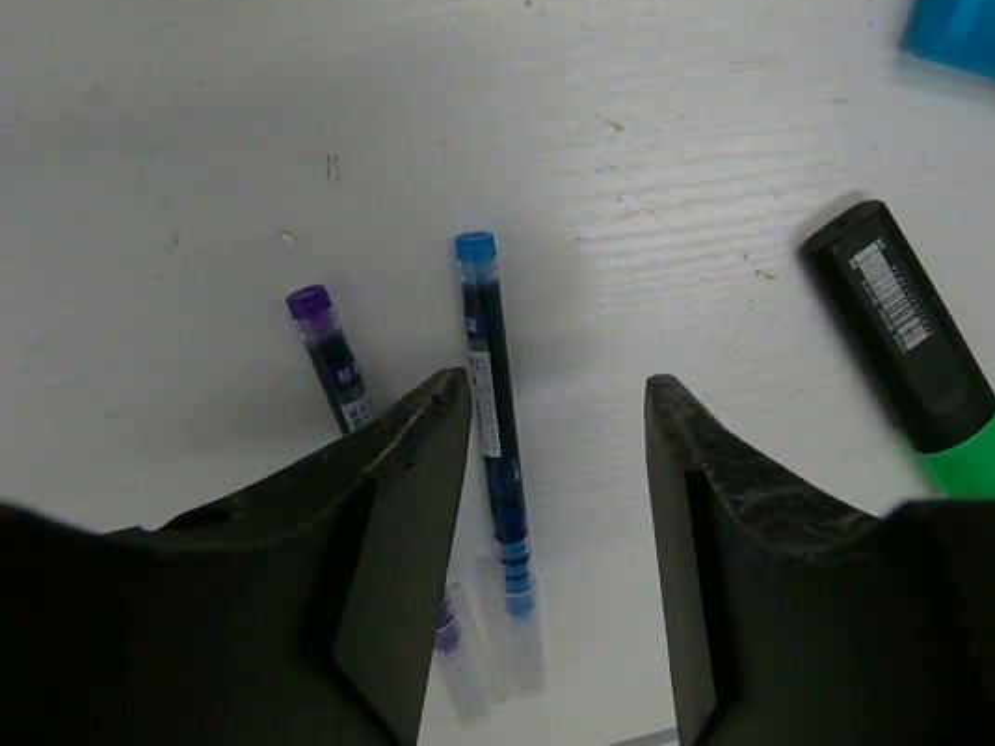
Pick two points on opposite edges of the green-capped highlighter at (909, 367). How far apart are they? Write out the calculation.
Real span ≈ 2.5 cm
Edges: (880, 384), (963, 337)
Apparent span = sqrt((963 - 880)^2 + (384 - 337)^2) = 95 px
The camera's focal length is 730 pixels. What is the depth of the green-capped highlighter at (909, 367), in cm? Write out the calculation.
Depth = focal length * real span / apparent span = 730 * 2.5 / 95 = 19.2 cm
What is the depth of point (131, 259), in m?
0.166
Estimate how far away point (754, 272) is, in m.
0.194
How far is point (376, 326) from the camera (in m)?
0.181
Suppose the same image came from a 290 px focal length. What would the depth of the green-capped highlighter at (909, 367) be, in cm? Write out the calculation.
Depth = focal length * real span / apparent span = 290 * 2.5 / 95 = 7.6 cm
